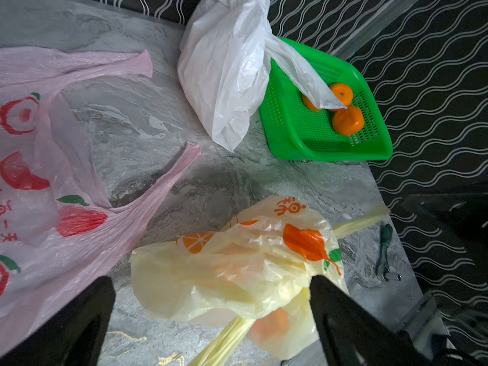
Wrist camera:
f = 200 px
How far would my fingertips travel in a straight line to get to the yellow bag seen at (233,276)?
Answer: Looks like 9.7 centimeters.
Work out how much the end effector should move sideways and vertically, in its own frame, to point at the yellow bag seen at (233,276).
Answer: It's 1.7 centimeters to the right and 7.2 centimeters down in the gripper's frame.
